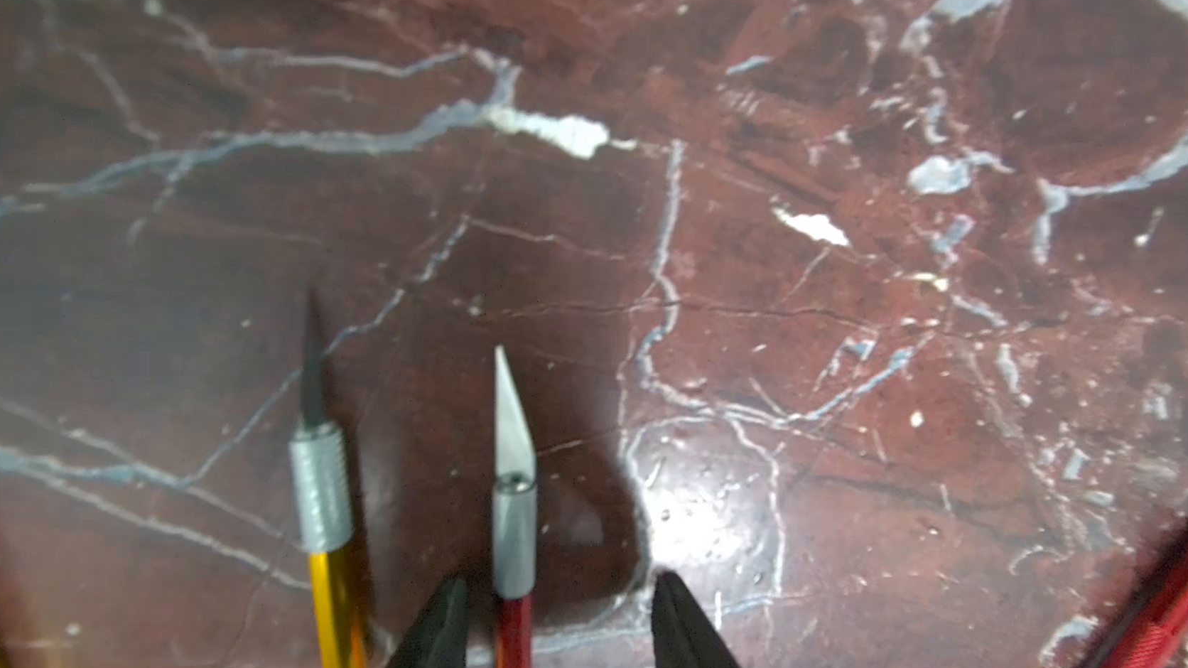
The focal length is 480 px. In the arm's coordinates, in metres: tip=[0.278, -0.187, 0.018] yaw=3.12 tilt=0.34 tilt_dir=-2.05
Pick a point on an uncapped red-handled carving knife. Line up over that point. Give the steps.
Uncapped red-handled carving knife: at (511, 539)
Spot straight below the gripper: (554, 579)
Gap right in the image: about -0.009 m
Gap up in the image: about 0.013 m
Image right, in the arm's axes = (cos(yaw), sin(yaw)) = (cos(3.12), sin(3.12)) = (-1.000, 0.022)
Image up, in the arm's axes = (-sin(yaw), cos(yaw)) = (-0.022, -1.000)
Move = gap right * image right + gap up * image up = -0.009 * (-1.000, 0.022) + 0.013 * (-0.022, -1.000) = (0.009, -0.013) m
Target = tip + move = (0.278, -0.187) + (0.009, -0.013) = (0.287, -0.200) m
Distance to move = sqrt(0.009^2 + (-0.013)^2) = 0.016 m
Lined up already (within 0.02 m)? 0.016 < 0.02, so yes
